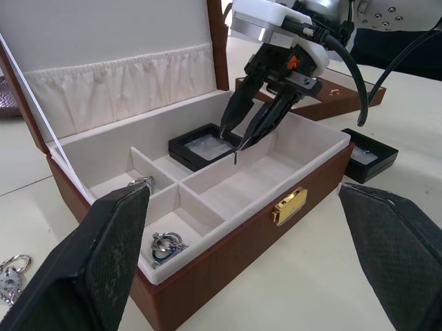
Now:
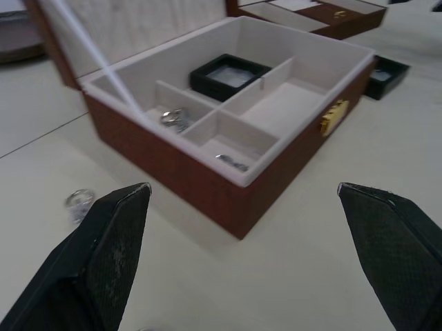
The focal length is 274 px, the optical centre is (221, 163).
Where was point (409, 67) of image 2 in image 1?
[396, 151]
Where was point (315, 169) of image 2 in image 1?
[273, 258]
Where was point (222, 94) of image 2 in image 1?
[195, 165]
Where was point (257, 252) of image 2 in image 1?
out of view
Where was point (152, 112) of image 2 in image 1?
[124, 176]
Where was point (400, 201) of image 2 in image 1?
on the gripper
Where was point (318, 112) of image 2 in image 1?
[270, 199]
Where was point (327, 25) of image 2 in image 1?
[319, 101]
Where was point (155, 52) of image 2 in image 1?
[132, 121]
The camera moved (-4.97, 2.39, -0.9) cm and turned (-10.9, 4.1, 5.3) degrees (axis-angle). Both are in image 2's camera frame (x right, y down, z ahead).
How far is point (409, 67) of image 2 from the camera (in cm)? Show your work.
In image 1: (396, 151)
Lens distortion: small
Corrected for the turn = (396, 151) rotated by (10.9, -4.1, -5.3) degrees = (370, 84)
Shift in x = 370 - 409 = -39 px
Pixels from centre = 370 - 221 = 149 px
Depth = (focal length · move right - pixels from centre · move ahead) / shift = (274 · (-4.97) - 149 · (-0.9)) / (-39) = (-1361.78 - (-134.1)) / (-39) = -1227.68 / (-39) = 31.5 cm
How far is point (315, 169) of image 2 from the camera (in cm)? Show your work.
In image 1: (273, 258)
Lens distortion: small
Corrected for the turn = (273, 258) rotated by (10.9, -4.1, -5.3) degrees = (257, 198)
Shift in x = 257 - 315 = -58 px
Pixels from centre = 257 - 221 = 36 px
Depth = (focal length · move right - pixels from centre · move ahead) / shift = (274 · (-4.97) - 36 · (-0.9)) / (-58) = (-1361.78 - (-32.4)) / (-58) = -1329.38 / (-58) = 22.9 cm
